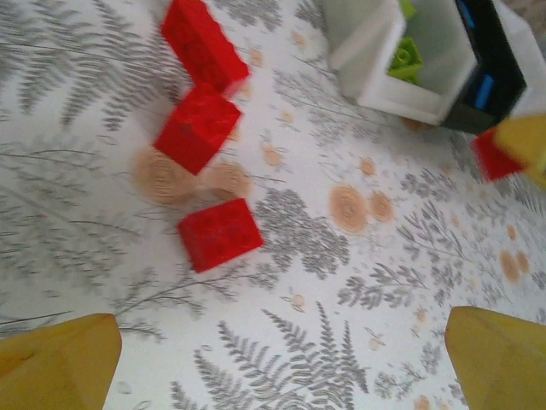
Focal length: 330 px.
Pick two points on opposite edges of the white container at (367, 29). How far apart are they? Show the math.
True size: about 14.3 cm
Opposite edges: (329, 62), (476, 62)
Size in pixels = 476 - 329 = 147 px
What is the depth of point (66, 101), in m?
0.179
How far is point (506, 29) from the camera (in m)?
0.478
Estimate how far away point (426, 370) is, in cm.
26.6
